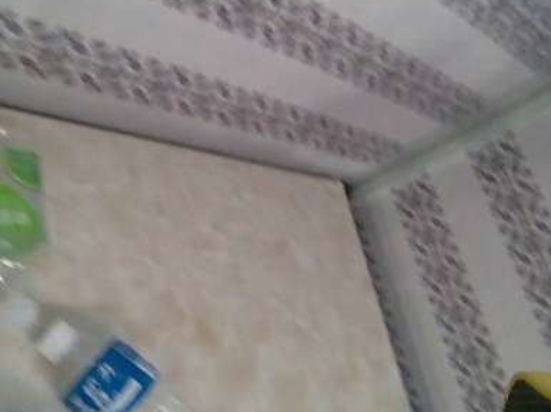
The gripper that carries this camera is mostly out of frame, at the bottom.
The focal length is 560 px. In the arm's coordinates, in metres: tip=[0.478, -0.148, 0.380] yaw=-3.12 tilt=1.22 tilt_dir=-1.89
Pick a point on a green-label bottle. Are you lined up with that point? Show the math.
Green-label bottle: pixel (0, 208)
Spot straight below the gripper: left of the picture
Gap right in the picture ≈ 0.043 m
Gap up in the picture ≈ 0.207 m
Picture right, in the arm's axes = (cos(yaw), sin(yaw)) = (cos(-3.12), sin(-3.12)) = (-1.000, -0.022)
Picture up, in the arm's axes = (-sin(yaw), cos(yaw)) = (0.022, -1.000)
Move = gap right · picture right + gap up · picture up = 0.043 · (-1.000, -0.022) + 0.207 · (0.022, -1.000) = (-0.038, -0.208) m
Goal = tip + move = (0.478, -0.148) + (-0.038, -0.208) = (0.440, -0.356) m
Length of the move = √((-0.038)² + (-0.208)²) = 0.211 m
Lined up (within 0.02 m)? 0.211 ≥ 0.02, so no
